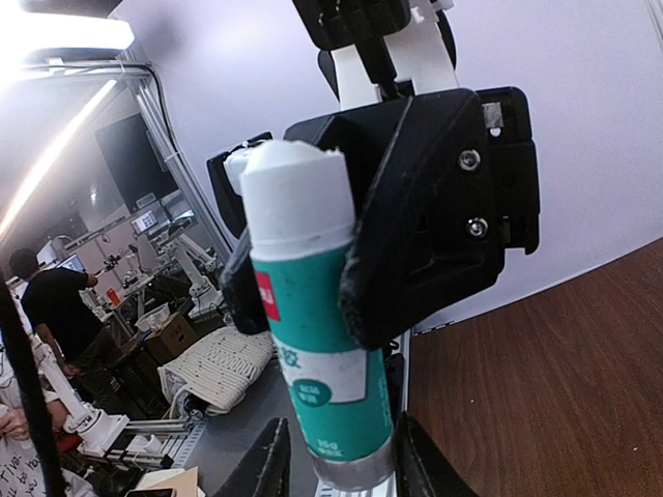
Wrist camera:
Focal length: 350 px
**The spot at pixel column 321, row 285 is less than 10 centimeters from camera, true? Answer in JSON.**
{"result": true}

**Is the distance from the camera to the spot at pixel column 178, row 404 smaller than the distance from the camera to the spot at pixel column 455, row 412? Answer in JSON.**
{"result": false}

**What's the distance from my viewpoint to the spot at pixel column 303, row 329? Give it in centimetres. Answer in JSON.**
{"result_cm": 6.3}

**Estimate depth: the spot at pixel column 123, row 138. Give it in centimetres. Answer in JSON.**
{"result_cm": 69.1}

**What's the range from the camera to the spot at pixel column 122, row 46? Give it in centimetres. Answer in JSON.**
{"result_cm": 46.9}

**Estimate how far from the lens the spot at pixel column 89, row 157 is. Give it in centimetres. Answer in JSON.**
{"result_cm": 326.6}

